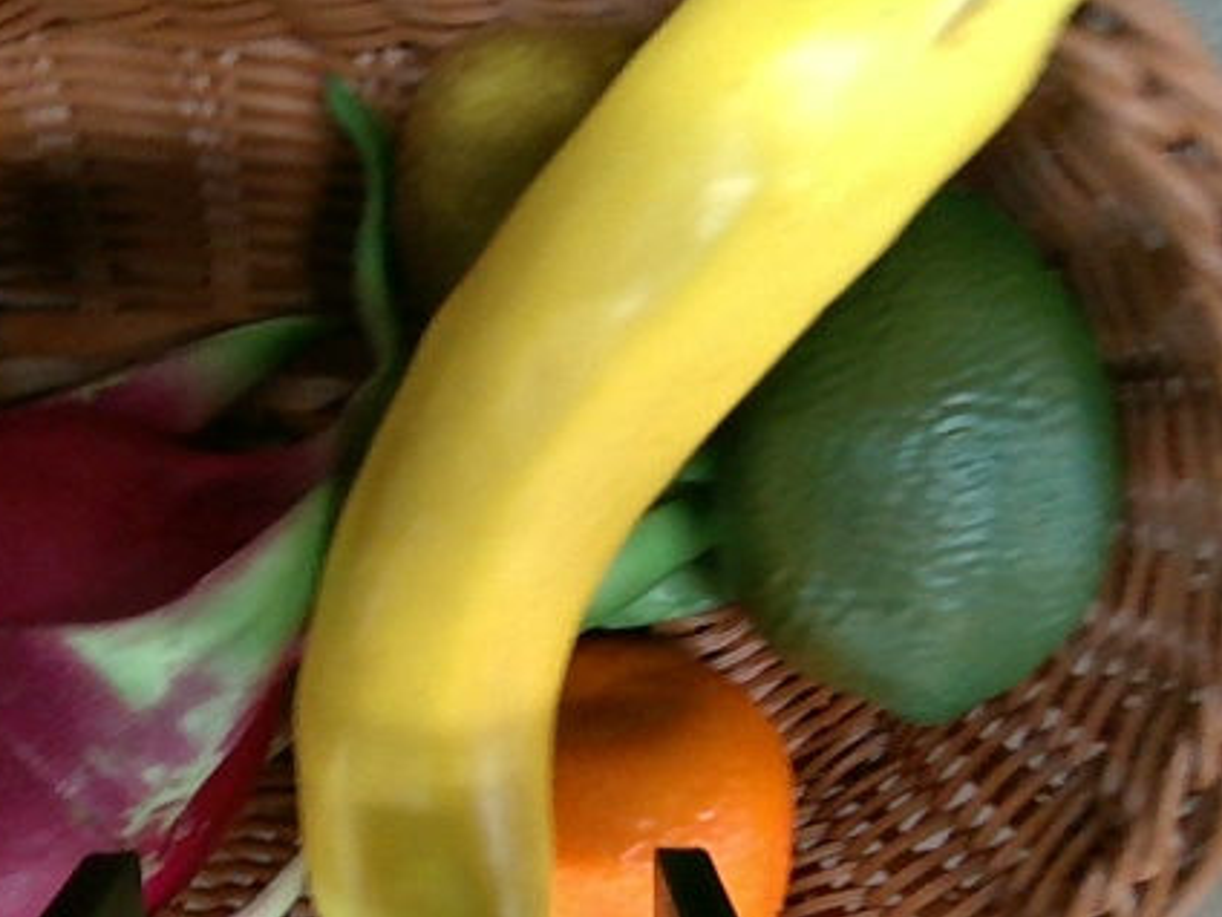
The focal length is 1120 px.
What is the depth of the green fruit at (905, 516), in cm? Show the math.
True size ≈ 6.8 cm
Endpoints: (778, 650), (1087, 328)
Apparent size = √((1087 − 778)² + (650 − 328)²) = 446 px
Distance from the camera = focal length × true size / apparent size = 1120 × 6.8 / 446 = 17.1 cm
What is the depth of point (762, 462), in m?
0.173
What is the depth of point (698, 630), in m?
0.240
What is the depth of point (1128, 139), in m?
0.151
